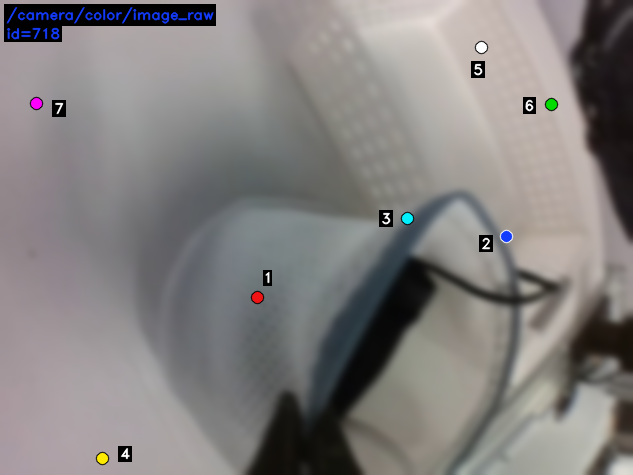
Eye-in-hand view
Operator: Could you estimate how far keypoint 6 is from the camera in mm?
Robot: It's about 250 mm away.
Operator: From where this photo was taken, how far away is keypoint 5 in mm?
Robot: Somewhere near 272 mm.
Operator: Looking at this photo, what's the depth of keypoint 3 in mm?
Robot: Looks like 91 mm.
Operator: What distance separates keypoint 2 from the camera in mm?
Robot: Roughly 326 mm from the viewpoint.
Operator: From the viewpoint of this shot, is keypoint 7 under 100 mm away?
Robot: no
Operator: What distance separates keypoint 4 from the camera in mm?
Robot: Roughly 169 mm from the viewpoint.
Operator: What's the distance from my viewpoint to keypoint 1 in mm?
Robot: Approximately 122 mm.
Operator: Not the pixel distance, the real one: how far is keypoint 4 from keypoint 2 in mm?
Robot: It's about 423 mm.
